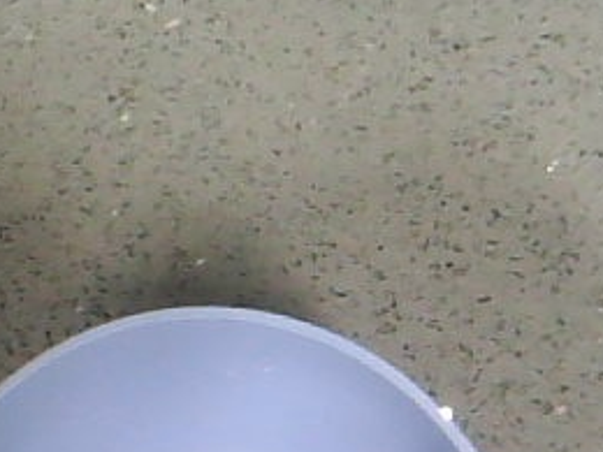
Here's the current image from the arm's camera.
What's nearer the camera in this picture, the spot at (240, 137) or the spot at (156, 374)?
spot at (156, 374)
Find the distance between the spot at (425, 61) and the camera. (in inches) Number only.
14.5
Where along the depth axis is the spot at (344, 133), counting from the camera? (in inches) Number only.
14.3
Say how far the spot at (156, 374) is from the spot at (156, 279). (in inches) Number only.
2.8
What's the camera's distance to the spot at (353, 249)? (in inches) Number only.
13.7
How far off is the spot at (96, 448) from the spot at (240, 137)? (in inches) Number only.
4.7
